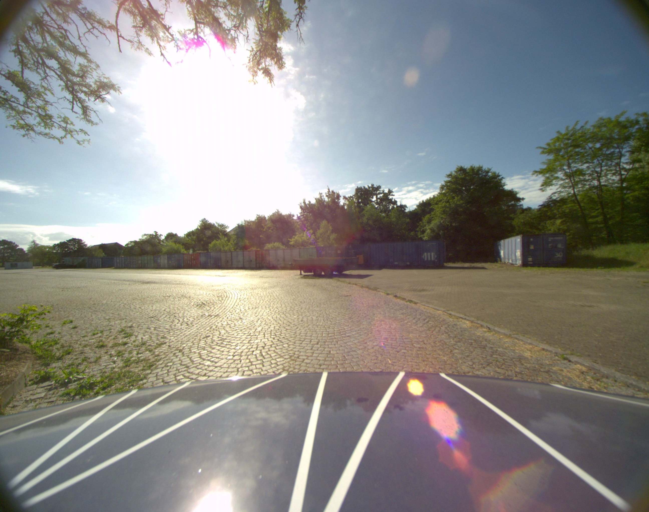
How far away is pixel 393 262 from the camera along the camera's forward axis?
23.0 meters

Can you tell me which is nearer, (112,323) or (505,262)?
(112,323)

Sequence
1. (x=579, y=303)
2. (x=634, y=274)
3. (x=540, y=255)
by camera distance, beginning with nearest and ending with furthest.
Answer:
(x=579, y=303), (x=634, y=274), (x=540, y=255)

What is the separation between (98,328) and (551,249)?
83.8 ft

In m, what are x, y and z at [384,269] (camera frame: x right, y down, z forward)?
(5.51, 1.02, 21.38)

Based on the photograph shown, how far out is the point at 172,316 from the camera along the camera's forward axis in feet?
21.9

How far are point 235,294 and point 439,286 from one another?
962cm

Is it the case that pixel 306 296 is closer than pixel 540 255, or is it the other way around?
pixel 306 296

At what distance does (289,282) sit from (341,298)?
6738mm

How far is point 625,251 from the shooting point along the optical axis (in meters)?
16.1

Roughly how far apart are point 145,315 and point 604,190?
4472 centimetres

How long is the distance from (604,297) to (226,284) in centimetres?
1705

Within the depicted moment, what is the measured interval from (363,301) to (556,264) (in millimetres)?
18358

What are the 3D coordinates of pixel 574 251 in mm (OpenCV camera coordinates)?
(23079, -622, 21135)

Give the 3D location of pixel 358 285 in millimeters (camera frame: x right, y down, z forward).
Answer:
(1761, 1422, 12106)

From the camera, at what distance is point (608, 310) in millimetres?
5890

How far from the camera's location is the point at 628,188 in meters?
22.7

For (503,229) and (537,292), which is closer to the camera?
(537,292)

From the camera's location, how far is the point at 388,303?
767 centimetres

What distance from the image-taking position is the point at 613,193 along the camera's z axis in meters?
23.0

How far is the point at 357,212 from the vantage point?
1933 inches

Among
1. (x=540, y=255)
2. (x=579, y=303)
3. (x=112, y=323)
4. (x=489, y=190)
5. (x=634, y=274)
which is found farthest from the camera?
(x=489, y=190)

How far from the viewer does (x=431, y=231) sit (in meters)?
34.0
